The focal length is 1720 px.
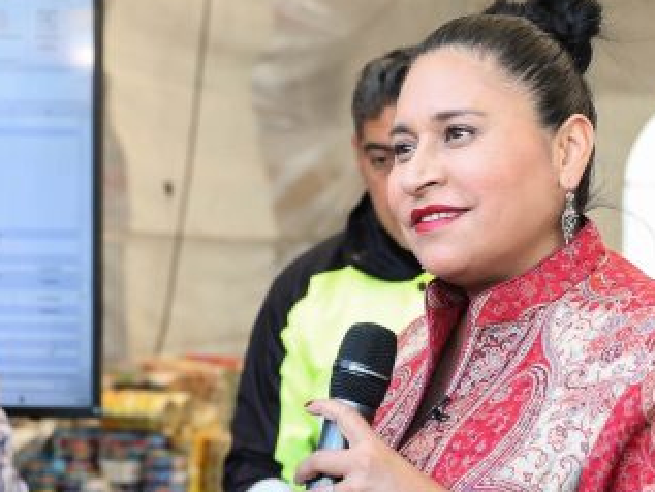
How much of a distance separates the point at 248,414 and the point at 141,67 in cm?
206

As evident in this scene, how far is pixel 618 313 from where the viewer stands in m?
1.39

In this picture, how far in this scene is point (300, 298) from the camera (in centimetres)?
278

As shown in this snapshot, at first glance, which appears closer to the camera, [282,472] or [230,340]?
[282,472]

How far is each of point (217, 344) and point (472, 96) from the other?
4.08m

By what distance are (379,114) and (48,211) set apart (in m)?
0.90

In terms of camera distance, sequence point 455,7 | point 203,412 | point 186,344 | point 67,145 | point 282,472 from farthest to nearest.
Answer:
point 455,7 → point 186,344 → point 203,412 → point 67,145 → point 282,472

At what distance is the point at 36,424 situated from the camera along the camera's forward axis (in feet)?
13.1

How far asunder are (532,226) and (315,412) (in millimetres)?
239

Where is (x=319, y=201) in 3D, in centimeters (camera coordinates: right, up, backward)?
(-3, 16, -618)

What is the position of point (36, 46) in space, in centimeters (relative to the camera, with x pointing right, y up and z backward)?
(-55, 37, -325)

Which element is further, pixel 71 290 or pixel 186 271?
pixel 186 271

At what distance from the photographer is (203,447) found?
425cm

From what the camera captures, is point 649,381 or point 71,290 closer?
point 649,381

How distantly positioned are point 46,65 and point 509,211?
78.1 inches

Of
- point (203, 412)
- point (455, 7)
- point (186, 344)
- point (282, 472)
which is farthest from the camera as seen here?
point (455, 7)

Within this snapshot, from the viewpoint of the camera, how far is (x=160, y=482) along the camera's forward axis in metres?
4.09

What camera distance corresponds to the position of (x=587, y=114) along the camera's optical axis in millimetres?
1498

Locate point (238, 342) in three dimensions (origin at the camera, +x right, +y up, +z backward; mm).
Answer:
(-292, -316, -5632)

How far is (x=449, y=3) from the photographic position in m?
7.82

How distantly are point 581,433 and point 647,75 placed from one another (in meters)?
8.49

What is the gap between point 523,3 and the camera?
5.25ft

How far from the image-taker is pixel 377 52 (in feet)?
21.5
